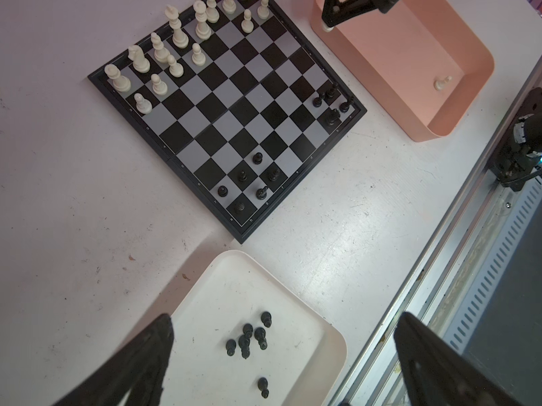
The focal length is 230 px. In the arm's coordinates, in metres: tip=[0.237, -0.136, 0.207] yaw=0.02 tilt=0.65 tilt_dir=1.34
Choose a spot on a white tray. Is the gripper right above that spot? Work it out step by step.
White tray: pixel (236, 289)
Spot straight below the gripper: (251, 270)
Gap right in the image ≈ -0.017 m
Gap up in the image ≈ -0.022 m
Image right, in the arm's axes = (cos(yaw), sin(yaw)) = (cos(0.02), sin(0.02)) = (1.000, 0.020)
Image up, in the arm's axes = (-sin(yaw), cos(yaw)) = (-0.020, 1.000)
Move = gap right × image right + gap up × image up = -0.017 × (1.000, 0.020) + (-0.022) × (-0.020, 1.000) = (-0.017, -0.022) m
New position = tip + move = (0.237, -0.136) + (-0.017, -0.022) = (0.220, -0.158) m
Length of the move = √((-0.017)² + (-0.022)²) = 0.028 m
Lined up (within 0.02 m)? 0.028 ≥ 0.02, so no
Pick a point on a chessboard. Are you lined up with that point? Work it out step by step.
Chessboard: pixel (234, 112)
Spot straight below the gripper: (251, 270)
Gap right in the image ≈ -0.025 m
Gap up in the image ≈ 0.185 m
Image right, in the arm's axes = (cos(yaw), sin(yaw)) = (cos(0.02), sin(0.02)) = (1.000, 0.020)
Image up, in the arm's axes = (-sin(yaw), cos(yaw)) = (-0.020, 1.000)
Move = gap right × image right + gap up × image up = -0.025 × (1.000, 0.020) + 0.185 × (-0.020, 1.000) = (-0.029, 0.184) m
New position = tip + move = (0.237, -0.136) + (-0.029, 0.184) = (0.208, 0.048) m
Length of the move = √((-0.029)² + 0.184²) = 0.186 m
Lined up (within 0.02 m)? 0.186 ≥ 0.02, so no
